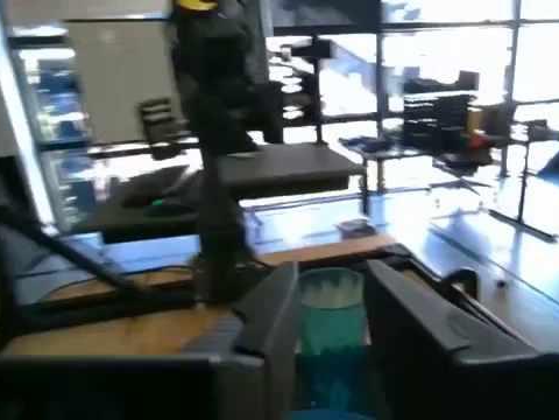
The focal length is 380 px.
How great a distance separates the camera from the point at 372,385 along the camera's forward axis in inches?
18.42

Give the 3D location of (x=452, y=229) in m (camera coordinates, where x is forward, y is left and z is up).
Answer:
(3.129, -1.471, -0.163)

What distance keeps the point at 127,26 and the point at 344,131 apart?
6.682 feet

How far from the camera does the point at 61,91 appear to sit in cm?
311.1

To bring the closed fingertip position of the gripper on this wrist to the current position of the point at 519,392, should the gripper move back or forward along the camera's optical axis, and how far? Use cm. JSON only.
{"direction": "back", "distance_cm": 6.7}

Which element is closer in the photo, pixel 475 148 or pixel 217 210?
pixel 217 210

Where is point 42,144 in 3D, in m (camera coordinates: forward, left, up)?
(3.222, 1.962, 0.546)

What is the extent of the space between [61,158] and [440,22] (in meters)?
3.68

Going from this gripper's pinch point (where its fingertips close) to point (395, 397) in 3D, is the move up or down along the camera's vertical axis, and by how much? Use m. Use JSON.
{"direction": "down", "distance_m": 0.022}

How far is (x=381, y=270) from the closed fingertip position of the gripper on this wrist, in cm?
1.6

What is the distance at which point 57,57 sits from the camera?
3.04 metres

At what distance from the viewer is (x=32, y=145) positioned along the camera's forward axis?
3.17 m

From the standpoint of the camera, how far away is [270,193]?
3.246 feet

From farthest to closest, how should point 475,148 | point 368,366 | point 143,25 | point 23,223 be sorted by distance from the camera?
1. point 143,25
2. point 475,148
3. point 23,223
4. point 368,366

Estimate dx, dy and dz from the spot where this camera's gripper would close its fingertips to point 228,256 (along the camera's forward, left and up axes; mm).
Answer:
(576, 106, -64)

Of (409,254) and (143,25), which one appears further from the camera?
(143,25)

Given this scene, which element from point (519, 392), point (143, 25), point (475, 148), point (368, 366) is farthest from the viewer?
point (143, 25)

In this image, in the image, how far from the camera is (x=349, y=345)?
457 millimetres

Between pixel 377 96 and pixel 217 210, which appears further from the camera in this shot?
pixel 377 96

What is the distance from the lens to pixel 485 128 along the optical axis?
8.636 feet

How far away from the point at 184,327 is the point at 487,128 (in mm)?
2712

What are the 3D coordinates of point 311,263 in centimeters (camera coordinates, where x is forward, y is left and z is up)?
(77.7, -6.7, -10.9)

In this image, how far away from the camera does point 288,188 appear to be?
996mm

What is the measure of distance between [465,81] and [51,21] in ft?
9.86

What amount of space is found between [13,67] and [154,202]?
2.80 meters

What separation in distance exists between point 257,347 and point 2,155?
3614 mm

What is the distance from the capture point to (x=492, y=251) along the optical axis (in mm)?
2690
